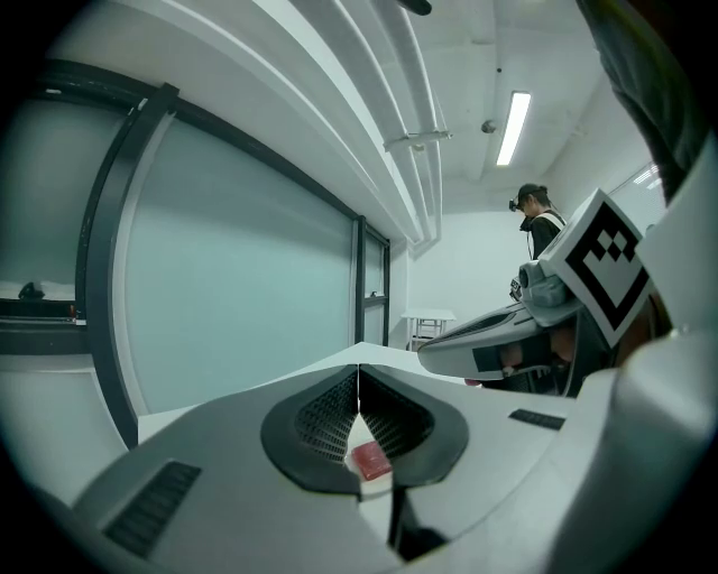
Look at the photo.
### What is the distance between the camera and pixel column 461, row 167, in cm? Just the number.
253.2

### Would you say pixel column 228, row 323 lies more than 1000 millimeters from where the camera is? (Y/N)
N.

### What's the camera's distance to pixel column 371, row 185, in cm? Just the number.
120.1

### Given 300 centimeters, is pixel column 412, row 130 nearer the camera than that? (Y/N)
Y.

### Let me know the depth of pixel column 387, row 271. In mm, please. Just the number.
2458

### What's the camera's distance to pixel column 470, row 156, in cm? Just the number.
219.3

